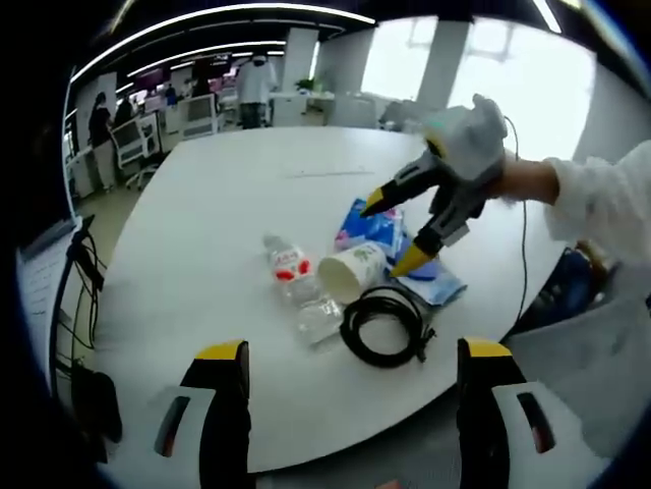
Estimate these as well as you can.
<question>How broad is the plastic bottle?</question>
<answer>The breadth of the plastic bottle is about 46 millimeters.</answer>
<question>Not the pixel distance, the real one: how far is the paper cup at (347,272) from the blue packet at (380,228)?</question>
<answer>The segment joining the paper cup at (347,272) and the blue packet at (380,228) has a length of 141 millimeters.</answer>
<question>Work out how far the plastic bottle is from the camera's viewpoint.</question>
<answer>From the lens, the plastic bottle is about 266 millimeters away.</answer>
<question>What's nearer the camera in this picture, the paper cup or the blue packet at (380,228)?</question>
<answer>When the paper cup and the blue packet at (380,228) are compared by distance to the camera, the closer is the paper cup.</answer>
